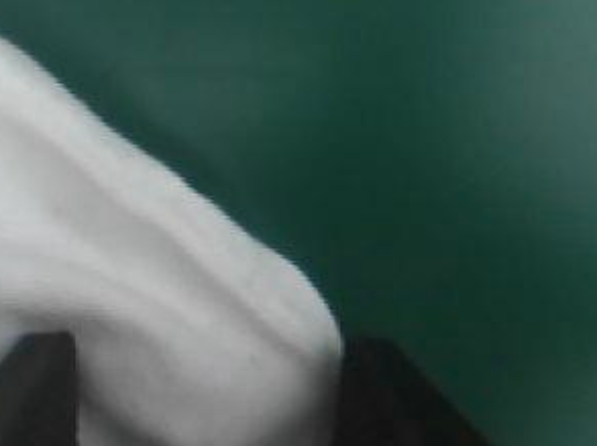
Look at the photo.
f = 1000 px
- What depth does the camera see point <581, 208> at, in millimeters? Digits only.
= 123
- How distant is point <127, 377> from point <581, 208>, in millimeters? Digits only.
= 58
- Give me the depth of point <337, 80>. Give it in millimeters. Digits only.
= 121
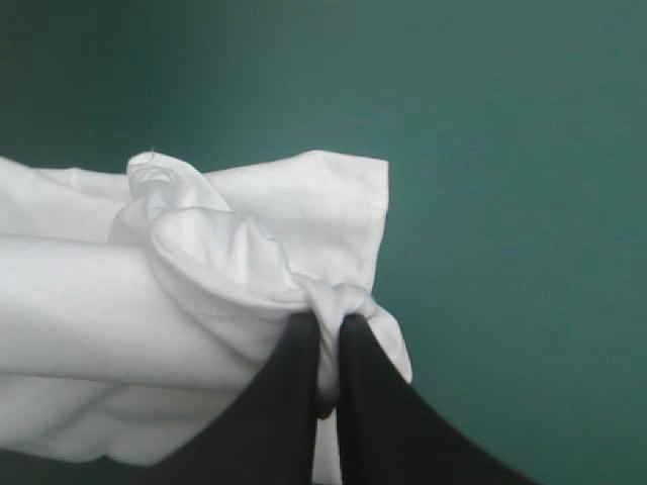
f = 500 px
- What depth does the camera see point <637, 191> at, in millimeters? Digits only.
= 246
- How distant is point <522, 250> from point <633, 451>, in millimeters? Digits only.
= 103
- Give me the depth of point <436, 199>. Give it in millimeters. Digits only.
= 248
